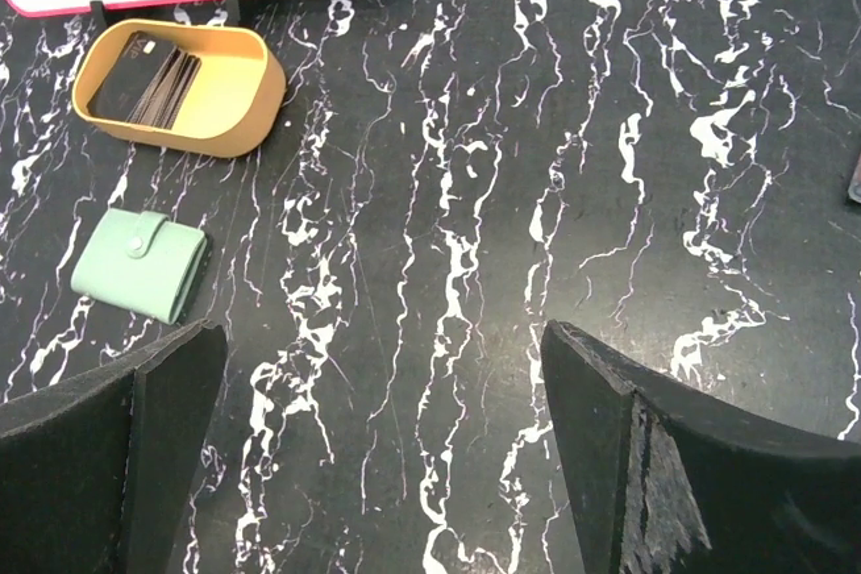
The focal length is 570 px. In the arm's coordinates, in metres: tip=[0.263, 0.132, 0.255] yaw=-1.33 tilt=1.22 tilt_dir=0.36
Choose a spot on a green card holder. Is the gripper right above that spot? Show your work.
Green card holder: at (142, 253)
Going straight down, the gripper lands at: (506, 406)
Error right in the image ≈ -0.283 m
Error up in the image ≈ 0.128 m
Image right, in the arm's axes = (cos(yaw), sin(yaw)) = (cos(-1.33), sin(-1.33)) = (0.238, -0.971)
Image up, in the arm's axes = (-sin(yaw), cos(yaw)) = (0.971, 0.238)
Move = error right × image right + error up × image up = -0.283 × (0.238, -0.971) + 0.128 × (0.971, 0.238) = (0.057, 0.305) m
Target = tip + move = (0.263, 0.132) + (0.057, 0.305) = (0.320, 0.437) m
Length of the move = √(0.057² + 0.305²) = 0.310 m
Lined up (within 0.02 m)? 0.310 ≥ 0.02, so no
